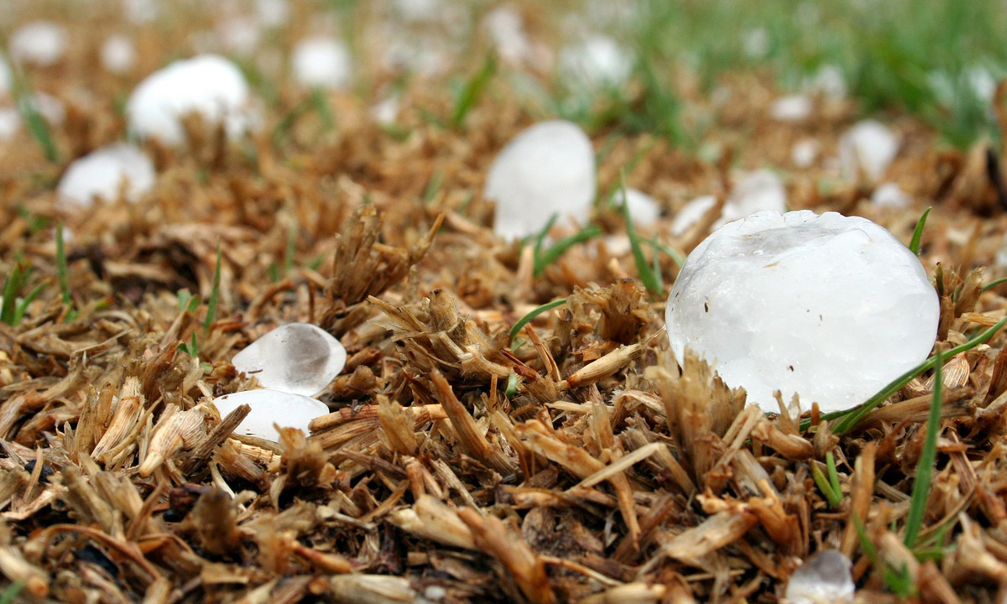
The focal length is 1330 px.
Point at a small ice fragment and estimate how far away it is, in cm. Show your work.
Position in the image: (805, 307)
Endpoints: (668, 299), (937, 317)
Apparent span = sqrt((937 - 668)**2 + (317 - 299)**2) = 270 px
True span ~ 4.1 cm
Distance from the camera = focal length * true span / apparent span = 1330 * 4.1 / 270 = 20.2 cm
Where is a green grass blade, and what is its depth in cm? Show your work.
Position in the image: (926, 461)
Endpoints: (911, 545), (941, 354)
Apparent span = sqrt((941 - 911)**2 + (545 - 354)**2) = 193 px
True span ~ 2.7 cm
Distance from the camera = focal length * true span / apparent span = 1330 * 2.7 / 193 = 18.6 cm
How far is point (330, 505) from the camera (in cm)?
20.3
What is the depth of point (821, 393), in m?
0.202
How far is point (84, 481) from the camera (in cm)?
19.9
